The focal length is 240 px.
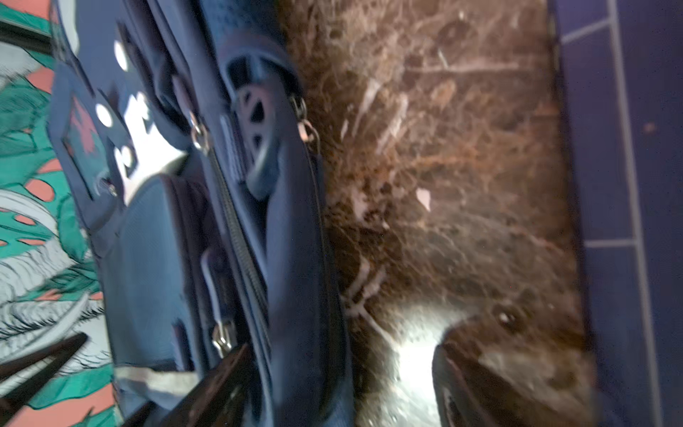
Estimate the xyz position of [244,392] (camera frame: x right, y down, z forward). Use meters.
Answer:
(-0.032, 0.055, 0.081)

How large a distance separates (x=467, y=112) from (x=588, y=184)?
40 millimetres

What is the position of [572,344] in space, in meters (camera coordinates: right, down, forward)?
(0.071, 0.035, 0.072)

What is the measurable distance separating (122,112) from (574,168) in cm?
22.6

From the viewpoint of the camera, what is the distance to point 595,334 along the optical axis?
0.207 ft

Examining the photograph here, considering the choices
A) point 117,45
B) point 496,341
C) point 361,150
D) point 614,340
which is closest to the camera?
point 614,340

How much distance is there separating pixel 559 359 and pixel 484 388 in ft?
0.09

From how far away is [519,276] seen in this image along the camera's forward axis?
0.08 meters

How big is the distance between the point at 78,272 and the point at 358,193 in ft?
2.46

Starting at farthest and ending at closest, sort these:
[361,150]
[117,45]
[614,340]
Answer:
[117,45] → [361,150] → [614,340]

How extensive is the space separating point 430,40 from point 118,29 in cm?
17.1

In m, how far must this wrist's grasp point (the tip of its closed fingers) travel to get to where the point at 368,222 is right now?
0.05

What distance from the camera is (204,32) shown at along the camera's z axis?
0.10 m

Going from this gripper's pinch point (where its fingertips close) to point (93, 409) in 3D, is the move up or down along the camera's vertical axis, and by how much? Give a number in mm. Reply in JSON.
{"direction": "down", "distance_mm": 368}

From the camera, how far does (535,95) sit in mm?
73

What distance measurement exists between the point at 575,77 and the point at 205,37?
0.12 meters

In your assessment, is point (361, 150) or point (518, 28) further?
point (361, 150)

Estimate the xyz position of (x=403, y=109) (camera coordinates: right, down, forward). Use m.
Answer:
(0.027, -0.042, 0.097)

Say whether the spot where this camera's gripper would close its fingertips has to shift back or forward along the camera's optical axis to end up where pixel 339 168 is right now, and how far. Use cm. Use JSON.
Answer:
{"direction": "forward", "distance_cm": 2.4}

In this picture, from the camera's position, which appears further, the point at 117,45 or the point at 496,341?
the point at 117,45

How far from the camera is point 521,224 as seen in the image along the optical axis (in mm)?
77

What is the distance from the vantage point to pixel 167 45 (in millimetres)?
112

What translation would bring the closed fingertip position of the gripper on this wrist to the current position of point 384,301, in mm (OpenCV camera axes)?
(21, -15, 15)

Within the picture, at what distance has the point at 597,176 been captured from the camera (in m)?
0.06

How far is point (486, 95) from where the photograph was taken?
0.263 ft

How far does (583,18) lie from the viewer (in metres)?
0.06
